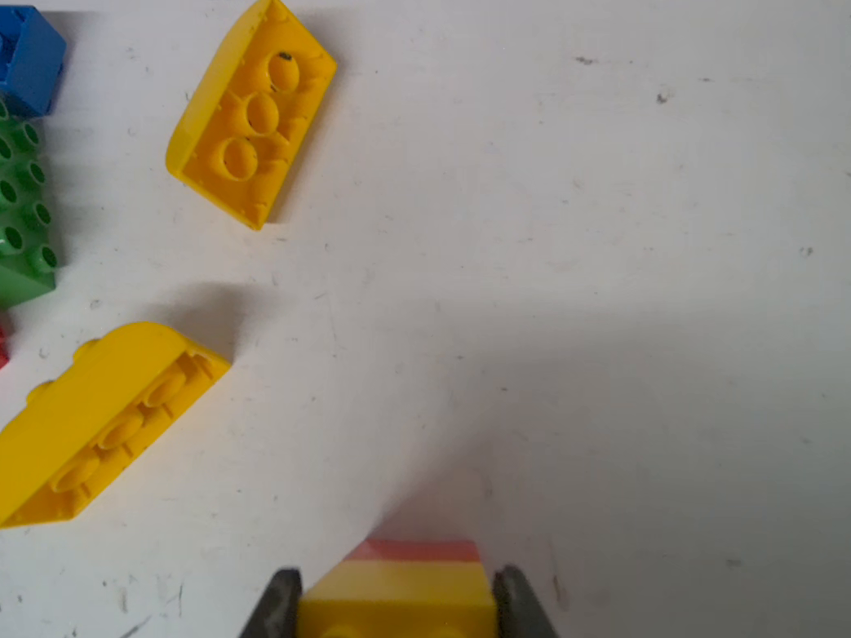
End to end, the yellow brick at (251, 106) spans about 0.06 m.
The yellow brick at (251, 106) lies at roughly 0.17 m from the camera.
